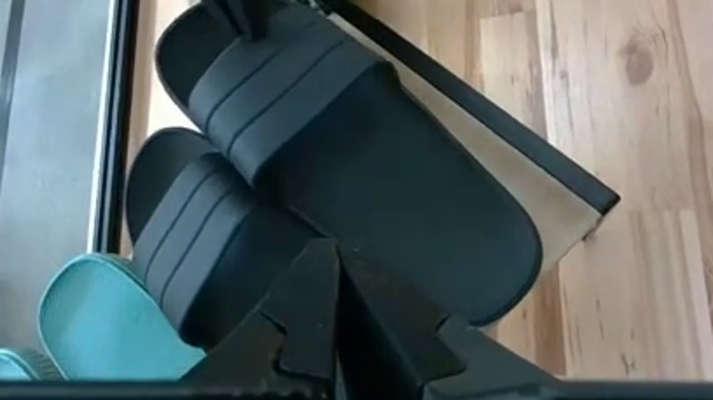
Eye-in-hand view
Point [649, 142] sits forty-three centimetres from the camera.
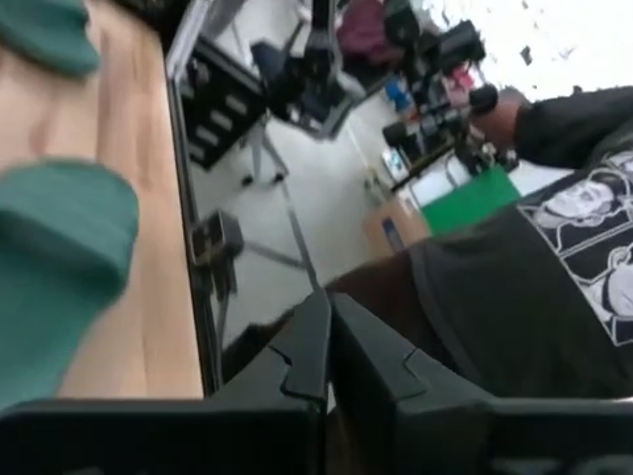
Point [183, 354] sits thirty-five centimetres from the camera.
